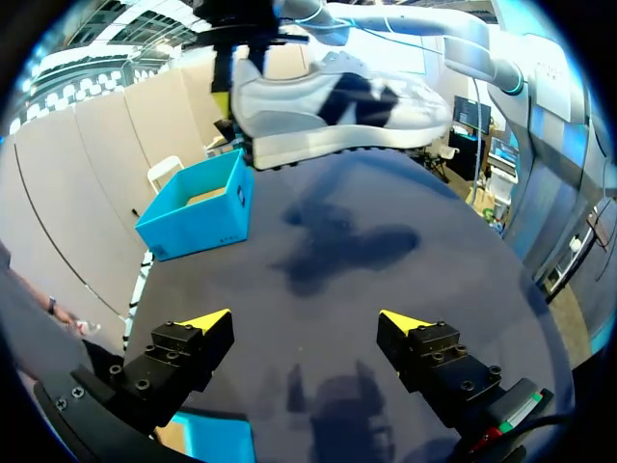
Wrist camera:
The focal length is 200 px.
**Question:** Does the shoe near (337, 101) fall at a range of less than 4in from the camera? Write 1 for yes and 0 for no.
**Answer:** 0

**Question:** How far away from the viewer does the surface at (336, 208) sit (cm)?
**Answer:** 53.8cm

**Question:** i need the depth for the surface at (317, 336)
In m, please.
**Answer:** 0.299m

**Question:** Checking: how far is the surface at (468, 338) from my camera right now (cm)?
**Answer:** 22.8cm

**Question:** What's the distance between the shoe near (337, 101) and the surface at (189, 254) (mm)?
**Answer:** 520mm

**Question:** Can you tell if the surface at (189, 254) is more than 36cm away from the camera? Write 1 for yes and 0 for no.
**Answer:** 1

